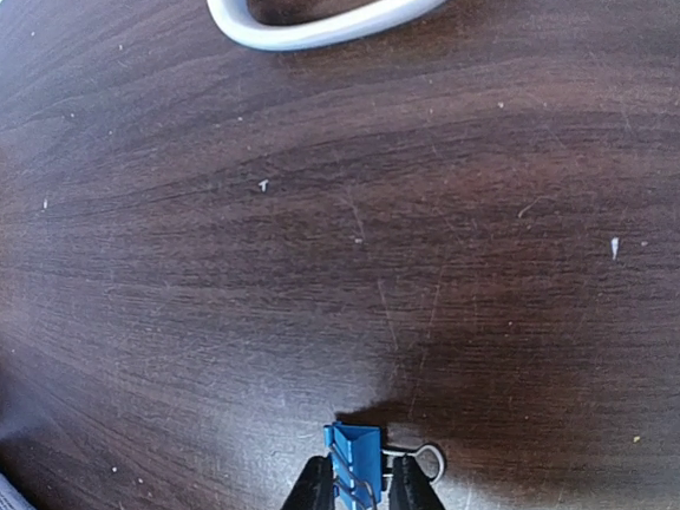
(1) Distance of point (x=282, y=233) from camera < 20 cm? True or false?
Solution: true
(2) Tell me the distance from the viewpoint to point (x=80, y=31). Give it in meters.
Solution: about 0.191 m
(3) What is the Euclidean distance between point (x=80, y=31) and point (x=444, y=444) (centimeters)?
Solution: about 29.1 cm
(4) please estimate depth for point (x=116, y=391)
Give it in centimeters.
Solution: about 15.8 cm
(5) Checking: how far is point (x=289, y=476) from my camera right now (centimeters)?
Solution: about 12.2 cm
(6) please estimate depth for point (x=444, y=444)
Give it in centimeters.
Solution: about 10.3 cm
